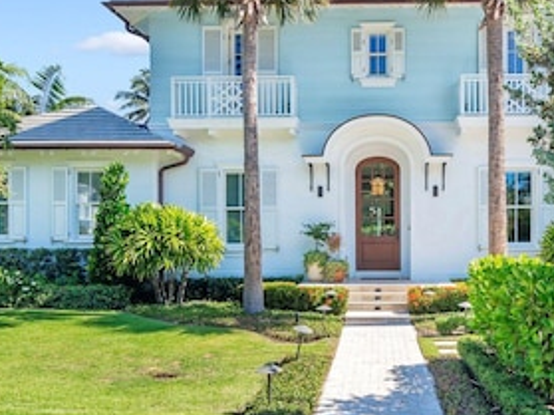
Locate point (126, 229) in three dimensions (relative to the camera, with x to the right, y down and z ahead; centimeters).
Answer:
(-337, 53, 1658)

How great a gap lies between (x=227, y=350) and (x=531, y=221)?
10.0 metres

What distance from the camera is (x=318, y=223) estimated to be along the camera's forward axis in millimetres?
18639

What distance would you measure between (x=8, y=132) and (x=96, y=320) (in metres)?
4.15

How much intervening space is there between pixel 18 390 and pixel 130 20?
13331mm

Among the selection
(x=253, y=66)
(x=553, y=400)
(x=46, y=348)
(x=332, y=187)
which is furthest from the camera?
(x=332, y=187)

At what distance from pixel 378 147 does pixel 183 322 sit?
296 inches

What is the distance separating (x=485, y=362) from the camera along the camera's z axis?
9.40 m

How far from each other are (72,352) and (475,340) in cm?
665

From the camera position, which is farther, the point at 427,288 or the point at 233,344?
the point at 427,288

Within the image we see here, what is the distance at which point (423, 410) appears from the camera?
27.1 ft

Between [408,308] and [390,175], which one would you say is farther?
[390,175]

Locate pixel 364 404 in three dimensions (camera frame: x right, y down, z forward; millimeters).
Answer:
(1124, 2517, 8677)

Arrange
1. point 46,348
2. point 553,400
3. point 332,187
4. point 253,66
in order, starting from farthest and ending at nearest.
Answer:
point 332,187 → point 253,66 → point 46,348 → point 553,400

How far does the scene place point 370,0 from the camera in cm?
1862

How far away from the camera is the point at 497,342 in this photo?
853cm

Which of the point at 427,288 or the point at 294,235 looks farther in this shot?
the point at 294,235

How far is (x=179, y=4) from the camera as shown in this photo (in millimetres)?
15882

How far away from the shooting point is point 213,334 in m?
13.4

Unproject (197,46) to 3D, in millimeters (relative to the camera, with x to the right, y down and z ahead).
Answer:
(-2077, -4389, 19815)

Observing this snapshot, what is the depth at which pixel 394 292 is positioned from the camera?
16548 millimetres

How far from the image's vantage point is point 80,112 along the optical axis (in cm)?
2046

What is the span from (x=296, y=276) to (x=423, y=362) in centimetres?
769
